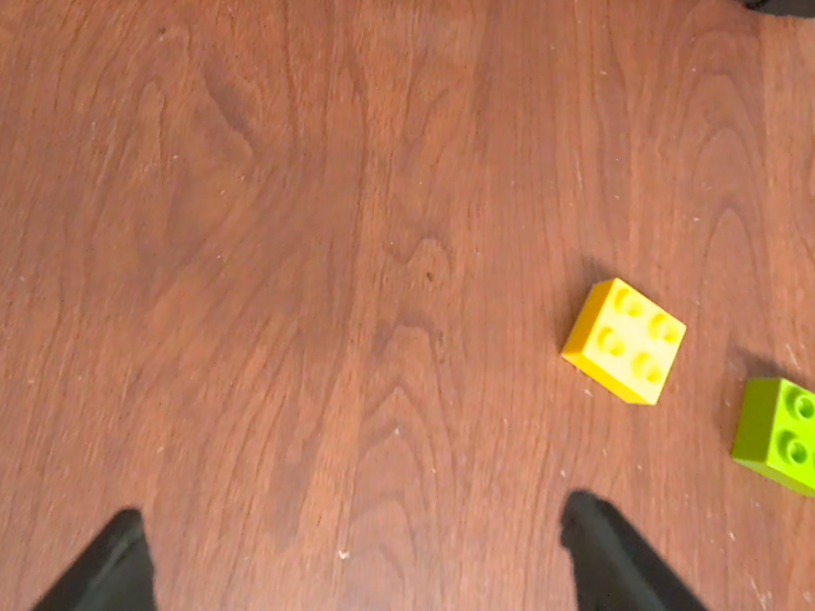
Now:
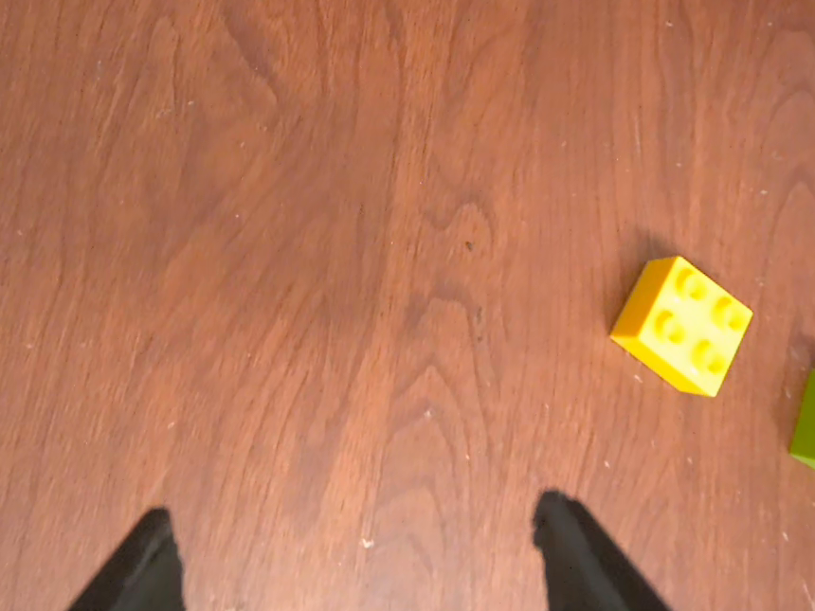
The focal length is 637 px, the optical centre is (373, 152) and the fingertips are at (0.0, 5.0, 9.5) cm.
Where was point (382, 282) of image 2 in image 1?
[351, 312]
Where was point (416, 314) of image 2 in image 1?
[383, 340]
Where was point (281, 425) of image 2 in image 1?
[262, 446]
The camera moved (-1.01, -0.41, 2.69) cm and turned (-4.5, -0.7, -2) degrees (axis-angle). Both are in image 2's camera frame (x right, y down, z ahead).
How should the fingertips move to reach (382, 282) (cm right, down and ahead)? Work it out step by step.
Same point in image 1: (351, 312)
Lens distortion: small
With the camera's turn undone = (351, 312) rotated by (4.5, 0.7, 2) degrees = (354, 259)
Disparity in x = 354 - 382 = -28 px
Pixels from centre = 354 - 373 = -19 px
Depth = (focal length * move right - pixels from centre * move ahead) / disparity = (637 * (-1.01) - (-19) * 2.69) / (-28) = (-643.37 - (-51.11)) / (-28) = -592.26 / (-28) = 21.2 cm
Right of the camera ≈ 0.3 cm
Down from the camera ≈ 4.0 cm
Offset = (right, down, depth) - fingertips = (0.3, 4.0, 21.2) - (0.0, 5.0, 9.5) = (0.3, -1.0, 11.7) cm
Between the fingers? no
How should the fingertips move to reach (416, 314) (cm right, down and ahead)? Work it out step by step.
Same point in image 1: (383, 340)
Lens distortion: small
With the camera's turn undone = (383, 340) rotated by (4.5, 0.7, 2) degrees = (385, 287)
Disparity in x = 385 - 416 = -31 px
Pixels from centre = 385 - 373 = 12 px
Depth = (focal length * move right - pixels from centre * move ahead) / disparity = (637 * (-1.01) - 12 * 2.69) / (-31) = (-643.37 - 32.28) / (-31) = -675.65 / (-31) = 21.8 cm
Right of the camera ≈ 1.5 cm
Down from the camera ≈ 5.2 cm
Offset = (right, down, depth) - fingertips = (1.5, 5.2, 21.8) - (0.0, 5.0, 9.5) = (1.5, 0.2, 12.3) cm
Between the fingers? no
